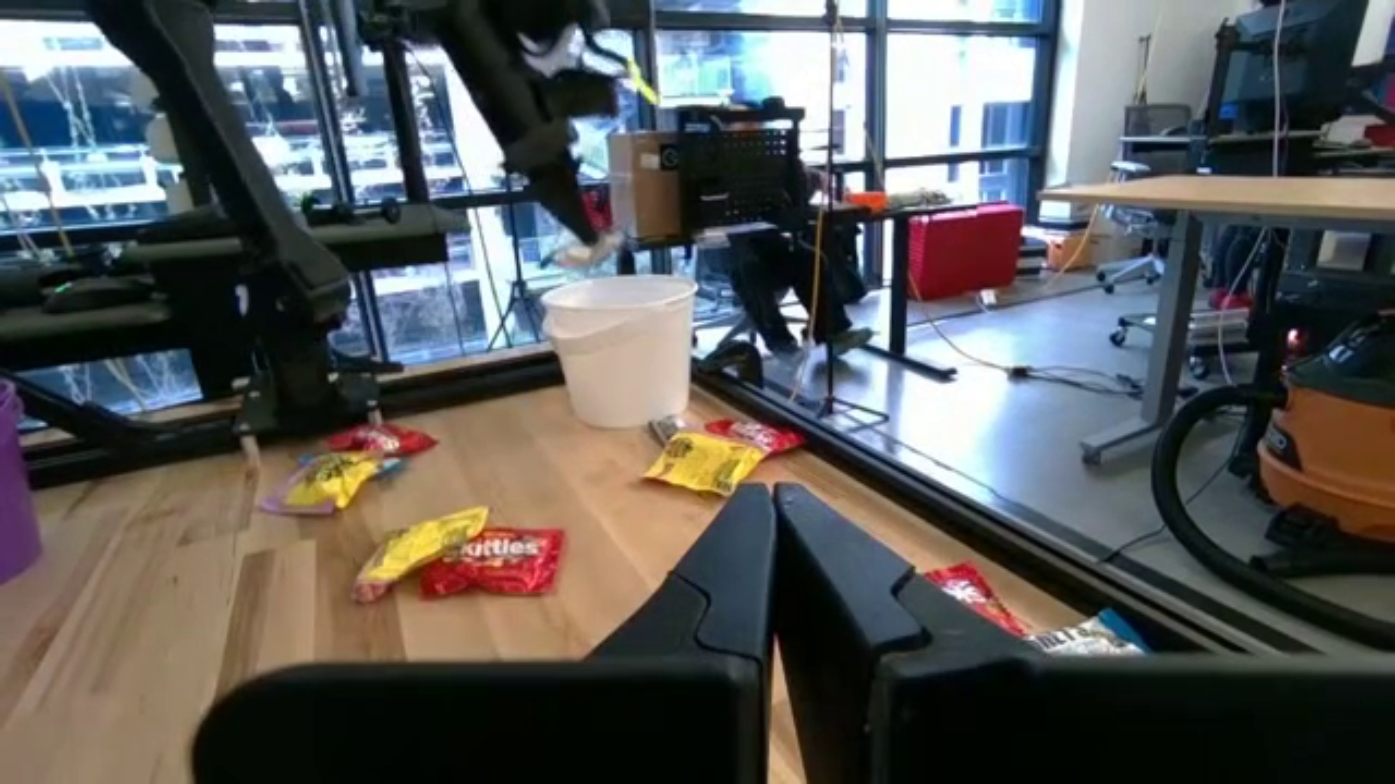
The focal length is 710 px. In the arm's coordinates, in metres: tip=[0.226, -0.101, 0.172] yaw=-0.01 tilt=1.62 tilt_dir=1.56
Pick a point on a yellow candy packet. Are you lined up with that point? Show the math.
Yellow candy packet: at (415, 545)
Where the gripper would land if it went straight down: below the picture
Gap right in the picture ~ -0.208 m
Gap up in the picture ~ 0.295 m
Picture right, in the arm's axes = (cos(yaw), sin(yaw)) = (cos(-0.01), sin(-0.01)) = (1.000, -0.010)
Picture up, in the arm's axes = (-sin(yaw), cos(yaw)) = (0.010, 1.000)
Move = gap right * picture right + gap up * picture up = -0.208 * (1.000, -0.010) + 0.295 * (0.010, 1.000) = (-0.205, 0.297) m
Target = tip + move = (0.226, -0.101) + (-0.205, 0.297) = (0.021, 0.196) m
Distance to move = sqrt((-0.205)**2 + 0.297**2) = 0.361 m
Lined up (within 0.02 m)? 0.361 >= 0.02, so no
